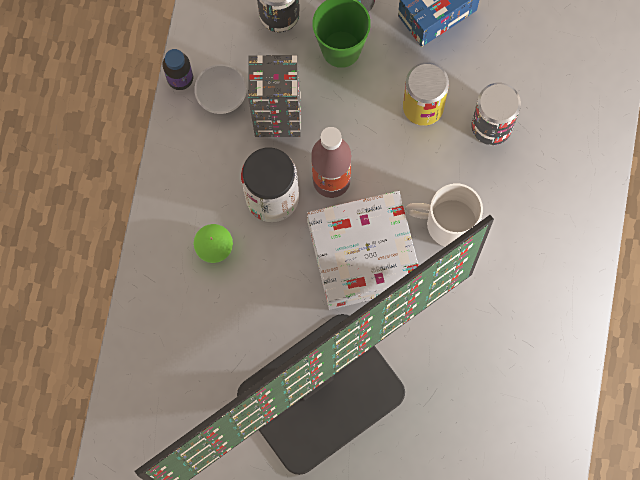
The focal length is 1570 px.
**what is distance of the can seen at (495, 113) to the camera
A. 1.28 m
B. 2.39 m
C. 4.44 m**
B. 2.39 m

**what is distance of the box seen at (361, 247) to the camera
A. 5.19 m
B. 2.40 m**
B. 2.40 m

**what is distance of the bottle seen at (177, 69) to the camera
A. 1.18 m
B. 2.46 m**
B. 2.46 m

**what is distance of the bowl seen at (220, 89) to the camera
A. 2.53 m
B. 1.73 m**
A. 2.53 m

